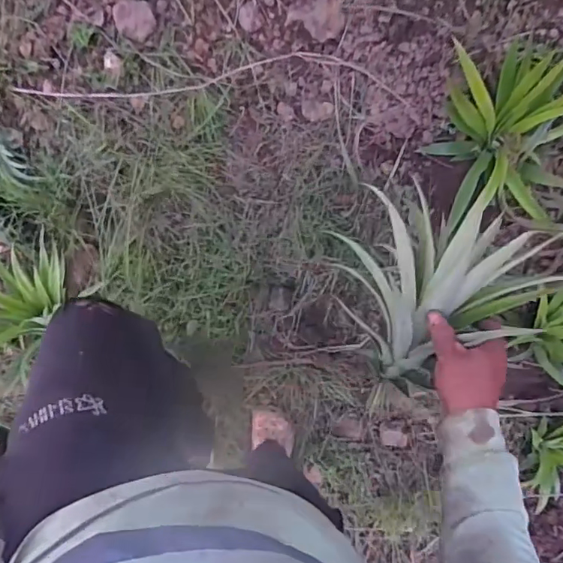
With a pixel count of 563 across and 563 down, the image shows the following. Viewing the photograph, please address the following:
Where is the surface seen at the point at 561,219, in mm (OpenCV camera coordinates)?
(547, -119, 1011)

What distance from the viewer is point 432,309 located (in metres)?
0.581

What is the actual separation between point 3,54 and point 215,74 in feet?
1.498

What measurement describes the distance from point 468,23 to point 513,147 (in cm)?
23.7

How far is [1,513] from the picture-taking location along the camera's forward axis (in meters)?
0.511

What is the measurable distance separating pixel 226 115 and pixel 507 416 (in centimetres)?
89.6

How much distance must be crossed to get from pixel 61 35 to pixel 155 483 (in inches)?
38.73

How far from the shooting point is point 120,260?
3.691 ft

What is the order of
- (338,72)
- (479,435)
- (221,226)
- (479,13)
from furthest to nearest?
(221,226) > (338,72) > (479,13) > (479,435)

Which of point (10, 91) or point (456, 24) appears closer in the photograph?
point (456, 24)

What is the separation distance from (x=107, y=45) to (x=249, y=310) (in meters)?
0.640

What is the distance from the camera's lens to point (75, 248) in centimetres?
119.6

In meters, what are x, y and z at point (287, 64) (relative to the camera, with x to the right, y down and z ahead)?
(0.012, -0.438, 1.052)

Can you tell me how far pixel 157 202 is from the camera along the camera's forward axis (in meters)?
1.156

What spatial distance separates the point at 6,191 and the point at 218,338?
580 millimetres

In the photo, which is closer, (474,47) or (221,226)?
(474,47)

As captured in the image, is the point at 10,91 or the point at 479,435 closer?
the point at 479,435

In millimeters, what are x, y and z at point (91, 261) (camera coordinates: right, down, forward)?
(-457, -45, 1216)

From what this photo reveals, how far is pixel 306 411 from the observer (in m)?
1.190

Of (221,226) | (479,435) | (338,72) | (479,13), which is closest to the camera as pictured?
(479,435)

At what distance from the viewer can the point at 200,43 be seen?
1.069 metres

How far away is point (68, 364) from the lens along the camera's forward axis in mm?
669

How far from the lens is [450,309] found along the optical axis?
0.580m
